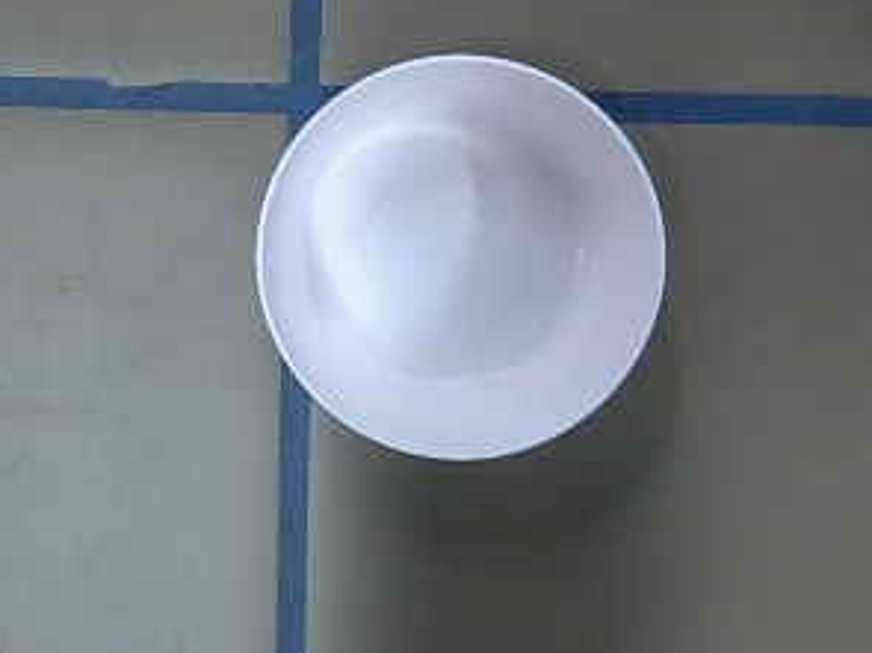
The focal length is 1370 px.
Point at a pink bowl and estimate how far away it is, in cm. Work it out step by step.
Location: (459, 252)
Edges: (265, 204), (661, 312)
Size in the image = sqrt((661 - 265)**2 + (312 - 204)**2) = 410 px
True size ~ 12.7 cm
Distance from the camera = focal length * true size / size in the image = 1370 * 12.7 / 410 = 42.4 cm
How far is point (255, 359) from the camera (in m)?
0.46
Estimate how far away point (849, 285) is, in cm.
44.2
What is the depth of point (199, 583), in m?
0.47
